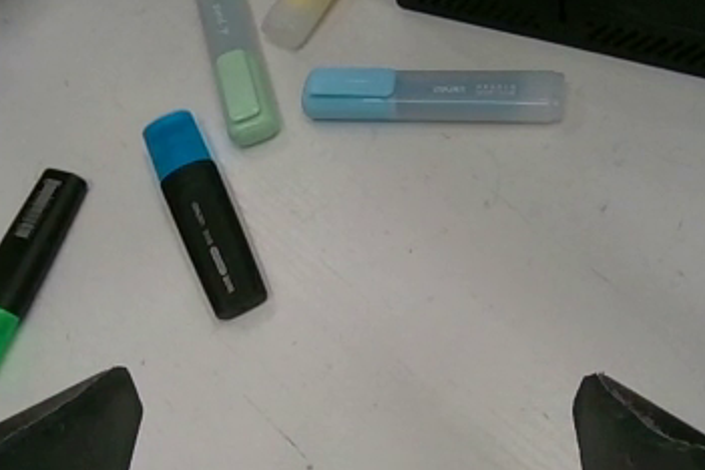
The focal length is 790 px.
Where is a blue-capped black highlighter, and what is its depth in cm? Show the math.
Position in the image: (193, 187)
Edges: (176, 227), (232, 203)
Span in the image = sqrt((232 - 176)**2 + (227 - 203)**2) = 61 px
Actual span ~ 2.6 cm
Depth = focal length * actual span / span in the image = 790 * 2.6 / 61 = 33.7 cm
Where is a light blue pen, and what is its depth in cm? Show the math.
Position in the image: (336, 93)
Edges: (304, 93), (563, 97)
Span in the image = sqrt((563 - 304)**2 + (97 - 93)**2) = 259 px
Actual span ~ 11.5 cm
Depth = focal length * actual span / span in the image = 790 * 11.5 / 259 = 35.1 cm
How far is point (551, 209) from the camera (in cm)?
32.8
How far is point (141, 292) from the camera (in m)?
0.35
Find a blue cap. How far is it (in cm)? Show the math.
Position in the image: (175, 143)
Edges: (148, 154), (200, 132)
Span in the image = sqrt((200 - 148)**2 + (154 - 132)**2) = 56 px
Actual span ~ 2.6 cm
Depth = focal length * actual span / span in the image = 790 * 2.6 / 56 = 36.7 cm
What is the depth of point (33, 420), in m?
0.11
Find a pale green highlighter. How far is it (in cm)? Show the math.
Position in the image: (252, 111)
Edges: (209, 55), (258, 43)
Span in the image = sqrt((258 - 209)**2 + (55 - 43)**2) = 50 px
Actual span ~ 2.4 cm
Depth = focal length * actual span / span in the image = 790 * 2.4 / 50 = 37.9 cm
